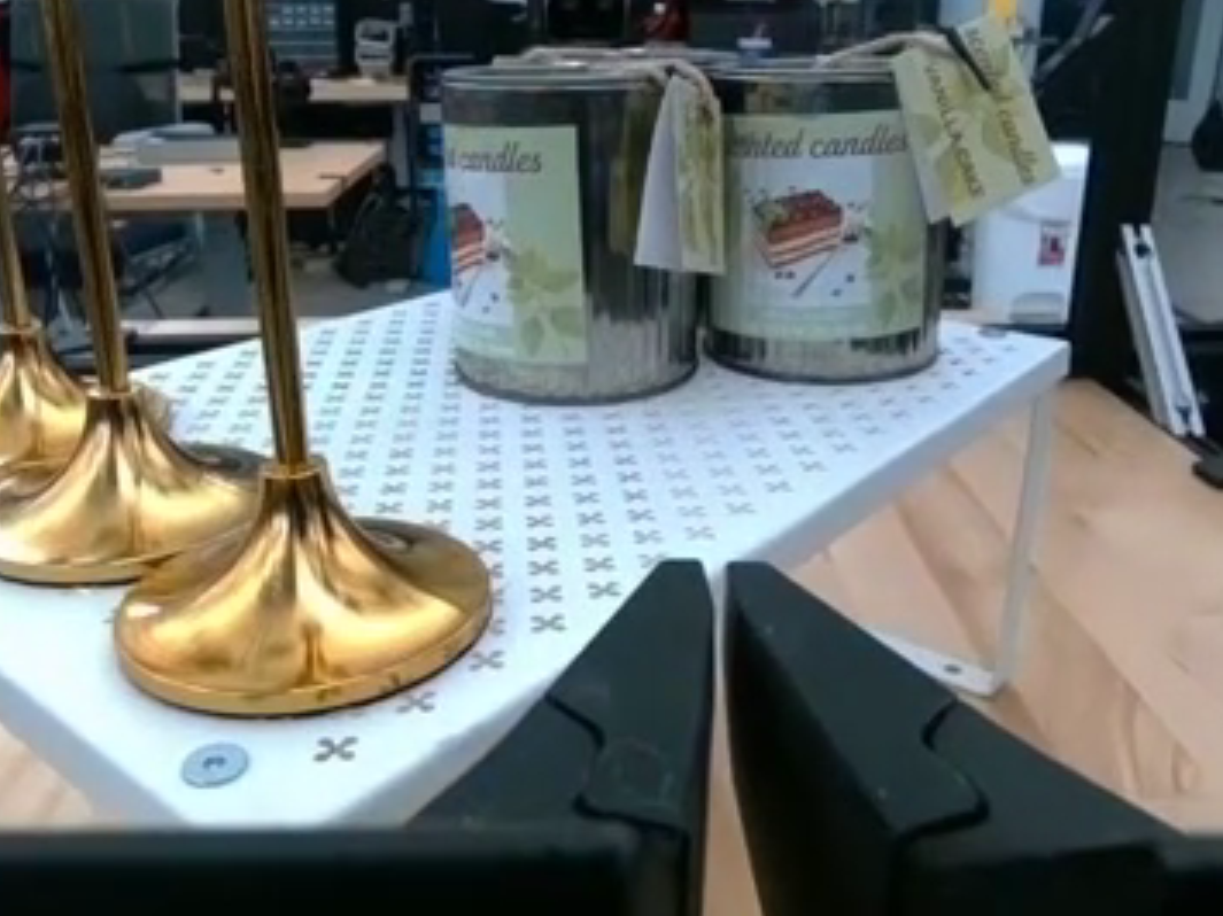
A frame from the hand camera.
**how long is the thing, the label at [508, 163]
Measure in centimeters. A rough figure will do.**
6

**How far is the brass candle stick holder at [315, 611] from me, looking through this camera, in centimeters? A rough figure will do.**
18

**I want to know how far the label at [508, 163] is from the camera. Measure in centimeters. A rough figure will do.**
30

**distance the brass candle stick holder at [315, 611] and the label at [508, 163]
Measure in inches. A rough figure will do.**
6

